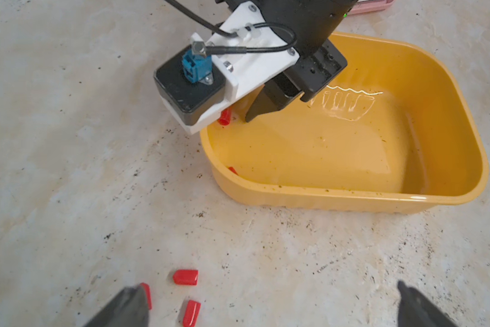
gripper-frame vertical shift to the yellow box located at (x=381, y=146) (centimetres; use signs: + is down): 7.7
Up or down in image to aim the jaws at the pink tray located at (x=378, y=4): up
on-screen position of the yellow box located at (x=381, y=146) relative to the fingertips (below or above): above
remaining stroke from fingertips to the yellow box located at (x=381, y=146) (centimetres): 21.1
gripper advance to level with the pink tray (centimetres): 40.4
